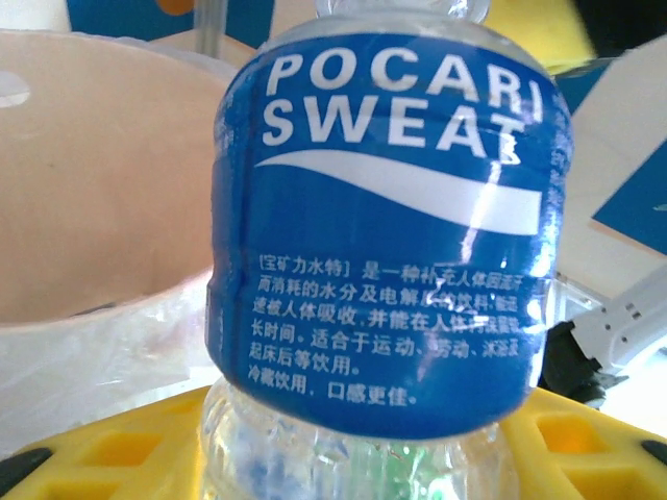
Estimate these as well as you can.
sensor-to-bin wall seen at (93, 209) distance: 0.41 m
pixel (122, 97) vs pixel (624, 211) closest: pixel (122, 97)
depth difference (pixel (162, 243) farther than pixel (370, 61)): 0.40 m
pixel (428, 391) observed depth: 0.05 m
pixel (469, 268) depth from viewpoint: 0.05 m
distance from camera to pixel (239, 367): 0.06 m
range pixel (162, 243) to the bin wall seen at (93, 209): 0.08 m
